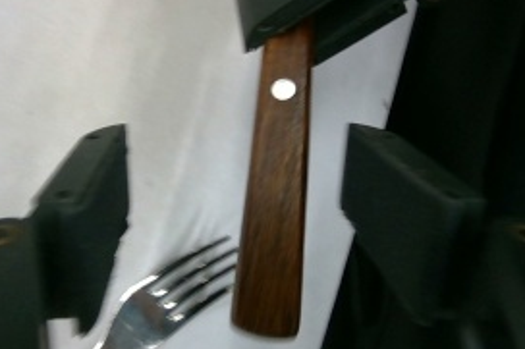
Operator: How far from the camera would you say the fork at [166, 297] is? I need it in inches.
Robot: Approximately 6.5 inches.
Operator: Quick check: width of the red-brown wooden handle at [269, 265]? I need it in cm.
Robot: Approximately 1.4 centimeters.
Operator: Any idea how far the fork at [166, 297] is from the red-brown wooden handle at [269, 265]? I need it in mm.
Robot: Approximately 80 millimeters.
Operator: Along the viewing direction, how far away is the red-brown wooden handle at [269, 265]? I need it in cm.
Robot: Approximately 10.1 centimeters.
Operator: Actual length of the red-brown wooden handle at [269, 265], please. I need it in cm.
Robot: Approximately 7.7 centimeters.
